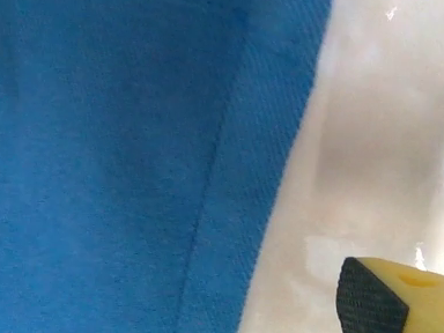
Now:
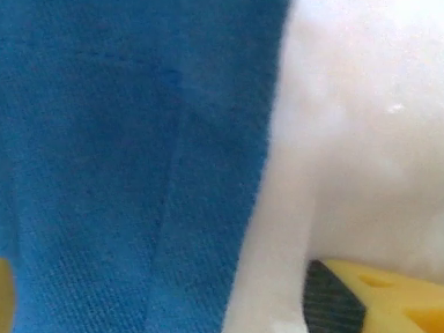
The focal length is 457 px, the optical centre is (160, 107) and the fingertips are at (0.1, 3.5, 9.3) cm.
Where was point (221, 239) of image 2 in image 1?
[269, 157]
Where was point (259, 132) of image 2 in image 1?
[310, 62]
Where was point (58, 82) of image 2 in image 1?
[136, 19]
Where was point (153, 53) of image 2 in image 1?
out of view
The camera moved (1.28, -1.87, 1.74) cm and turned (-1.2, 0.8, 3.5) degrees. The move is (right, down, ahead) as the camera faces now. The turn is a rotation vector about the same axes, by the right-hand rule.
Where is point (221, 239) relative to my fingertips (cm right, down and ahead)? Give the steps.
Match in image 1: (269, 157)
Lens distortion: small
Corrected for the turn = (269, 157) rotated by (1.2, -0.8, -3.5) degrees = (265, 141)
Shift in y = 141 − 239 = -98 px
Pixels from centre = 141 − 107 = 34 px
Depth = (focal length × move down − pixels from centre × move ahead) ÷ shift = (457 × (-1.87) − 34 × 1.74) ÷ (-98) = (-854.59 − 59.16) ÷ (-98) = -913.75 ÷ (-98) = 9.3 cm
Right of the camera = (x − centre x) × depth ÷ focal length = (221 − 160) × 9.3 ÷ 457 = 1.2 cm
Down from the camera = (y − centre y) × depth ÷ focal length = (239 − 107) × 9.3 ÷ 457 = 2.7 cm
Offset = (right, down, depth) − fingertips = (1.2, 2.7, 9.3) − (0.1, 3.5, 9.3) = (1.1, -0.8, 0.0) cm
Between the fingers? yes
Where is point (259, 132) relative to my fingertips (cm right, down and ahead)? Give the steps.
Match in image 1: (310, 62)
Lens distortion: small
Corrected for the turn = (310, 62) rotated by (1.2, -0.8, -3.5) degrees = (300, 44)
Shift in y = 44 − 132 = -88 px
Pixels from centre = 44 − 107 = -63 px
Depth = (focal length × move down − pixels from centre × move ahead) ÷ shift = (457 × (-1.87) − (-63) × 1.74) ÷ (-88) = (-854.59 − (-109.62)) ÷ (-88) = -744.97 ÷ (-88) = 8.5 cm
Right of the camera = (x − centre x) × depth ÷ focal length = (259 − 160) × 8.5 ÷ 457 = 1.8 cm
Down from the camera = (y − centre y) × depth ÷ focal length = (132 − 107) × 8.5 ÷ 457 = 0.5 cm
Offset = (right, down, depth) − fingertips = (1.8, 0.5, 8.5) − (0.1, 3.5, 9.3) = (1.7, -3.0, -0.8) cm
Between the fingers? no
